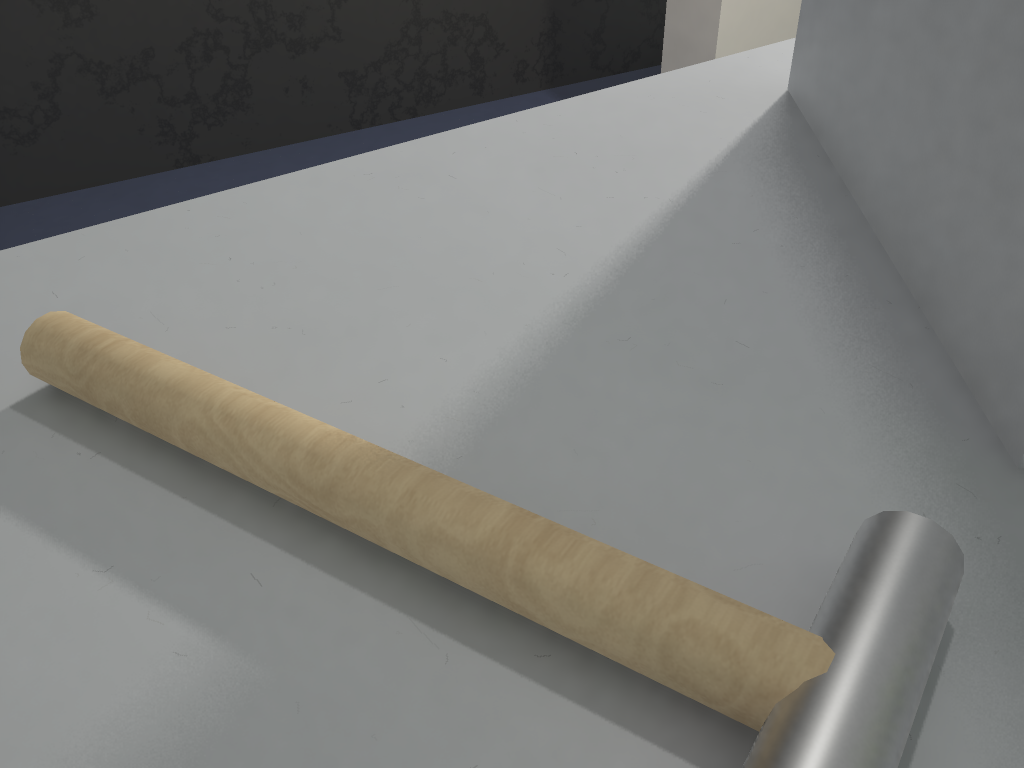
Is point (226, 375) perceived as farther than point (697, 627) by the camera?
Yes

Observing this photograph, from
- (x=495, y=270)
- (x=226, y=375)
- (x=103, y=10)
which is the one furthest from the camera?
(x=103, y=10)

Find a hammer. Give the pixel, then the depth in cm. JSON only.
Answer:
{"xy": [562, 572], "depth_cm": 22.7}

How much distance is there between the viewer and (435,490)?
0.248 m

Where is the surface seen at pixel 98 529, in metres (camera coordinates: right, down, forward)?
(-0.118, 0.042, 0.273)

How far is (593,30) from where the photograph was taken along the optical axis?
3336 mm

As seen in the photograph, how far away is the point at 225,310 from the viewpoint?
1.218 ft

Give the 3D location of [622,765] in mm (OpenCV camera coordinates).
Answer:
(24, 84, 211)

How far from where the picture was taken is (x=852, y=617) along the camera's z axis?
212 millimetres

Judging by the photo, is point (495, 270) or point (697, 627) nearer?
point (697, 627)

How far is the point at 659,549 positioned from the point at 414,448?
8.5 cm

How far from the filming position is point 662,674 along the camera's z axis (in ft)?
0.708

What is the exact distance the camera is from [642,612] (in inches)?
8.54

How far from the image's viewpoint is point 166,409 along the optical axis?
285mm

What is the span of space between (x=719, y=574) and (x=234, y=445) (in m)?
0.140

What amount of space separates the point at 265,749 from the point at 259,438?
0.088m

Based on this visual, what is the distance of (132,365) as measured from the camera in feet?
0.972

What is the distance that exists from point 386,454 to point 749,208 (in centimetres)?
25.3
